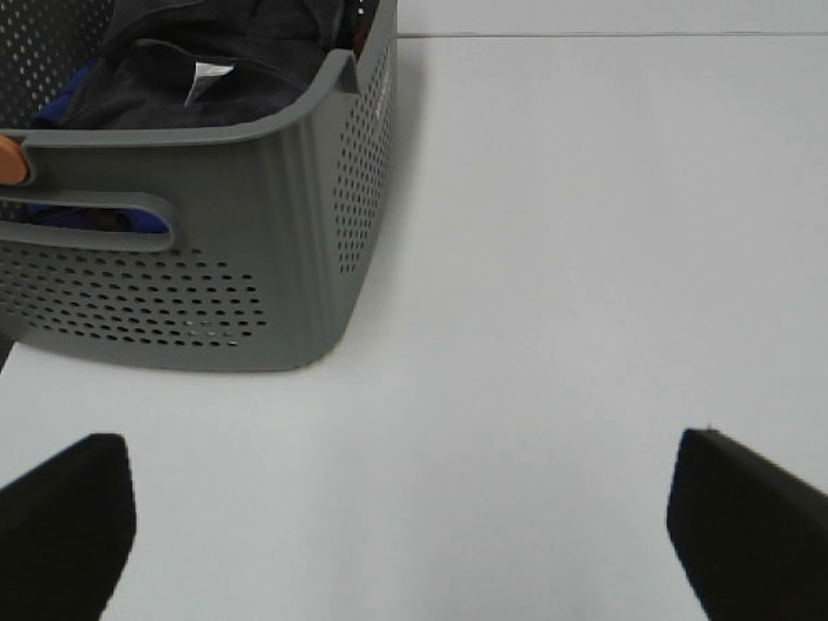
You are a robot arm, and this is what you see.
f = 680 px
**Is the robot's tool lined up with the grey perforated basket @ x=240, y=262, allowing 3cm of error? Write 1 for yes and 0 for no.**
0

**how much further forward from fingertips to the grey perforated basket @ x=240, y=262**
22.7cm

